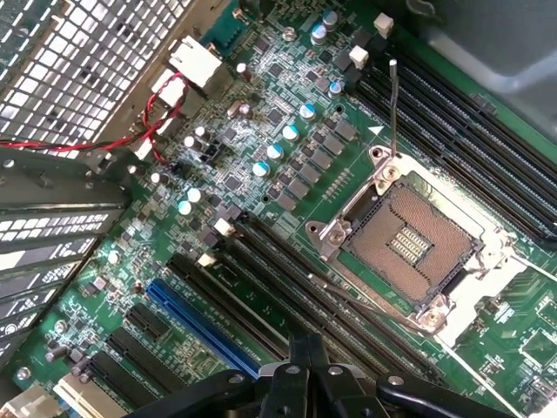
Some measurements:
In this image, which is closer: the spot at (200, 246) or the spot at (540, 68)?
the spot at (540, 68)
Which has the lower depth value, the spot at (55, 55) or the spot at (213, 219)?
the spot at (55, 55)
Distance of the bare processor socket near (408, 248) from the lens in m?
around 0.195 m
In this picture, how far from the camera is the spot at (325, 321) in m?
around 0.199 m
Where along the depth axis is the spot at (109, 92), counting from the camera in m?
around 0.161 m
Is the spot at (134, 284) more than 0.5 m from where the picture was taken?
no
